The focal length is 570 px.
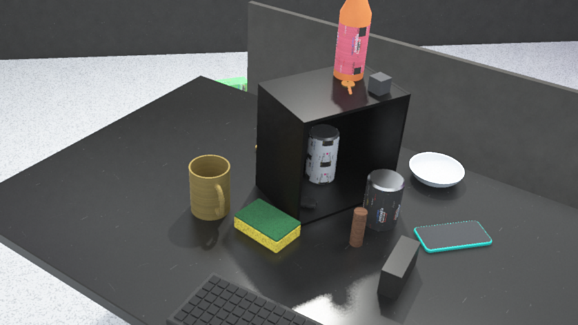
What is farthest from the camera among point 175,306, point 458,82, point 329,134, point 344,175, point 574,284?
point 458,82

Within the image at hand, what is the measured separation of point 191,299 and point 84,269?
0.722ft

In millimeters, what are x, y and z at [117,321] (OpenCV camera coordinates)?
(-591, 549, 1984)

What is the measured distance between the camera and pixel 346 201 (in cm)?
123.8

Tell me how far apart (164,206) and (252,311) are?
350mm

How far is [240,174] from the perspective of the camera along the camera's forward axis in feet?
4.30

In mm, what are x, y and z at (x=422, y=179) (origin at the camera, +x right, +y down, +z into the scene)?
(298, 38, 1285)

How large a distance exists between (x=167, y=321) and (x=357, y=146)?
1.995 feet

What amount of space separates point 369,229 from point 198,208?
13.86 inches

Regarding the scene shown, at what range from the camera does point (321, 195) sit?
1.25 metres

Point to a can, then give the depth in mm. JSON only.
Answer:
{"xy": [322, 153], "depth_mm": 1232}

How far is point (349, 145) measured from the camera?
136.2 centimetres

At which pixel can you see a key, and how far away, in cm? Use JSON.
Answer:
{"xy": [348, 85], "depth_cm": 114.9}

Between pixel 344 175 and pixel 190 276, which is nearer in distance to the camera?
pixel 190 276

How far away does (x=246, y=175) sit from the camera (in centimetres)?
130.8

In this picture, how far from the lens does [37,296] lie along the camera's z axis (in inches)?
80.99

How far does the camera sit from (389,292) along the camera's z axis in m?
1.02

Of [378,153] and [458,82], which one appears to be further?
[458,82]

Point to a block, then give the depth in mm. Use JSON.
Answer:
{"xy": [398, 267], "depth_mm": 1007}

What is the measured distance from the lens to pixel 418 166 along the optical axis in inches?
53.46

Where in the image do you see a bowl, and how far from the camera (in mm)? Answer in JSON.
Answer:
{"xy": [436, 169], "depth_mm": 1361}
